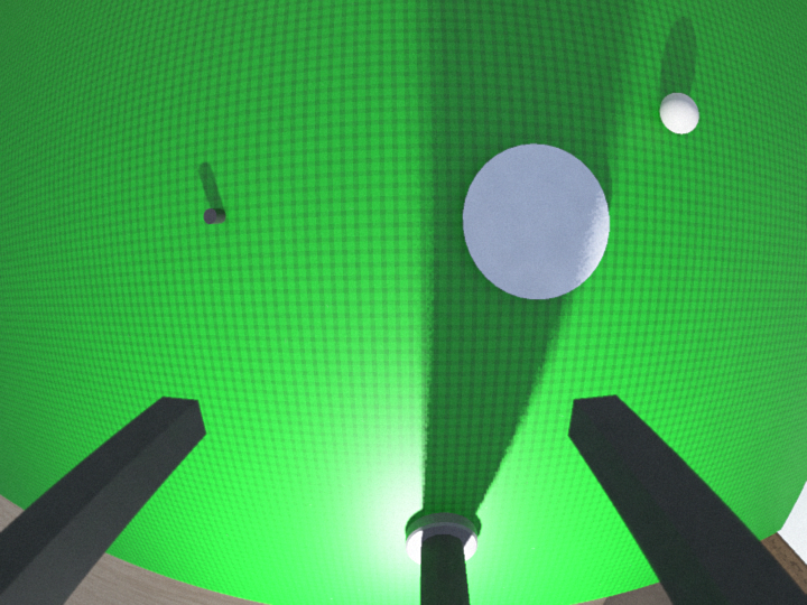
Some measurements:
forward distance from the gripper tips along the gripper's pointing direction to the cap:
244 mm
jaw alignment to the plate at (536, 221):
right 122 mm, then up 55 mm
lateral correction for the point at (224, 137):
left
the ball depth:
268 mm
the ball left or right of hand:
right
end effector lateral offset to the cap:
left 178 mm
